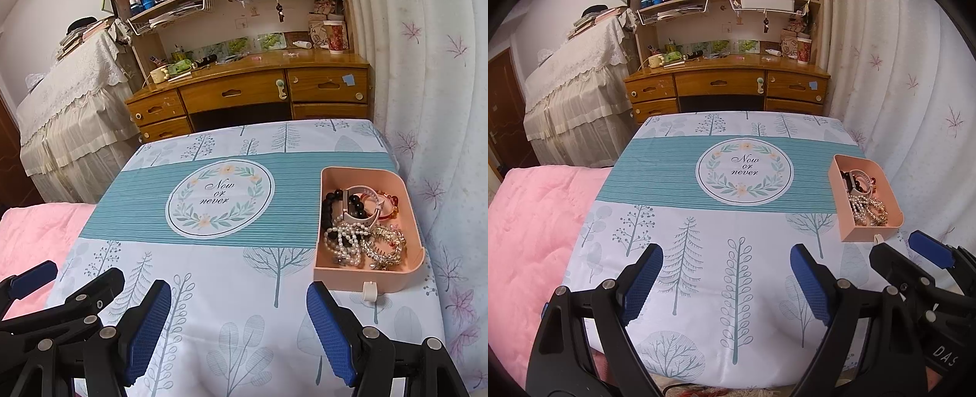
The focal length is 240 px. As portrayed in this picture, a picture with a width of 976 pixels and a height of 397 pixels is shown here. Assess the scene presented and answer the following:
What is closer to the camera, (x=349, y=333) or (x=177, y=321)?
(x=349, y=333)

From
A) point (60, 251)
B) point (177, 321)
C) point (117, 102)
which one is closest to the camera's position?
point (177, 321)

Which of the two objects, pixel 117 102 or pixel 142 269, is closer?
pixel 142 269

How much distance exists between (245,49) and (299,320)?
1534 millimetres

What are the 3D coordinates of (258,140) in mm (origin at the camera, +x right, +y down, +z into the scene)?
(35, -137, 543)

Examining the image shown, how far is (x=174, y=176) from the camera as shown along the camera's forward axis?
1.679 feet

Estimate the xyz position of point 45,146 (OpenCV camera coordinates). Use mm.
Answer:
(-1528, -462, 1322)

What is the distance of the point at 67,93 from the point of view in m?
1.13

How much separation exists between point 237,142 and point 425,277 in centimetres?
47.0

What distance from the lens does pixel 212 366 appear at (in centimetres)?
21.6

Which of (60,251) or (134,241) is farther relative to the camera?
(60,251)

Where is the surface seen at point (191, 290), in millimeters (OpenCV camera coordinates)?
(-72, 124, 296)

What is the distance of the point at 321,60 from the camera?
83.7cm

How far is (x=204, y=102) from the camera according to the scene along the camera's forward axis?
1057mm

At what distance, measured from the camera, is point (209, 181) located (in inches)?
18.32

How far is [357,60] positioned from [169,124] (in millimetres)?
976

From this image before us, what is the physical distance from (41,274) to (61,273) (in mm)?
329

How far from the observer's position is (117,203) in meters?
0.50

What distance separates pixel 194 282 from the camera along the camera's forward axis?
0.31 m

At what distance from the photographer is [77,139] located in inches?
47.75

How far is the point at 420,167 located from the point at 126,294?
685mm

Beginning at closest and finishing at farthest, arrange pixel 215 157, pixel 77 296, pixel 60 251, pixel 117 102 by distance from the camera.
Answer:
pixel 77 296
pixel 215 157
pixel 60 251
pixel 117 102

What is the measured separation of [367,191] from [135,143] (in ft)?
4.47
